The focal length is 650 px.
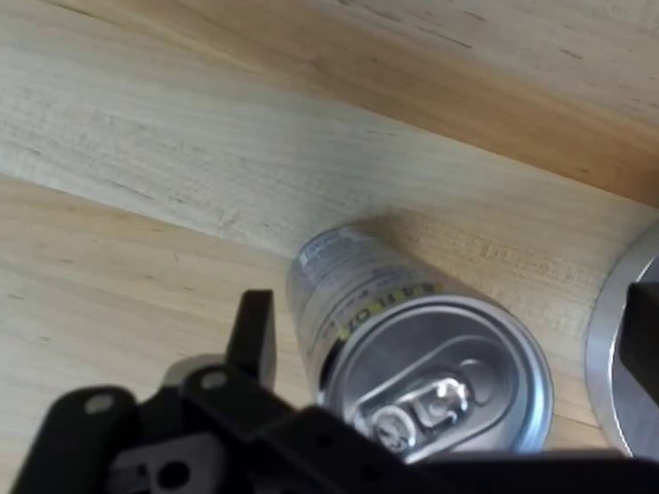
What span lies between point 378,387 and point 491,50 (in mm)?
178

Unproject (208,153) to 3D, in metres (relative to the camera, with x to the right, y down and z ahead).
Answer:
(-0.050, -0.039, 0.269)

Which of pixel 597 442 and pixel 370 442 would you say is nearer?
pixel 370 442

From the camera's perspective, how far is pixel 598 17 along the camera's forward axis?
0.282 m

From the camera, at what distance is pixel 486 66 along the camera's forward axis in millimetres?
278

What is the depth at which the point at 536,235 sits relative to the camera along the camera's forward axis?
11.47 inches

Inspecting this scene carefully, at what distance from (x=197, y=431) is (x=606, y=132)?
0.243 m

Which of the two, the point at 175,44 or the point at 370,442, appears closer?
the point at 370,442

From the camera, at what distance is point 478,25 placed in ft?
0.904

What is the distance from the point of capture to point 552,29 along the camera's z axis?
280mm

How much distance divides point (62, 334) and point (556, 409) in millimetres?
221

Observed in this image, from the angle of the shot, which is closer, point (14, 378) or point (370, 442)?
point (370, 442)

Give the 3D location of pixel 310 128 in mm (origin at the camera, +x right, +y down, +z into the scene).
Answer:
(-8, -50, 273)

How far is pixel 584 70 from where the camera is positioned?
0.932ft

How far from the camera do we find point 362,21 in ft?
0.883

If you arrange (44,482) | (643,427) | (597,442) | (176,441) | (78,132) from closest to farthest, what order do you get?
(44,482), (176,441), (78,132), (643,427), (597,442)

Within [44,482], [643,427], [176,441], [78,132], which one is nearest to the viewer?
[44,482]

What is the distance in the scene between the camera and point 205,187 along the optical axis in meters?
0.270

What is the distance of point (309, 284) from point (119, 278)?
9.5 cm

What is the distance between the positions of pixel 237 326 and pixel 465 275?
0.171 metres

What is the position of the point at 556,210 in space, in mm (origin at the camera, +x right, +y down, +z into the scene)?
(101, -16, 291)

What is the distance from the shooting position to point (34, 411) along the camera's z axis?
0.894 ft

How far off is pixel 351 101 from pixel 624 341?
6.03 inches
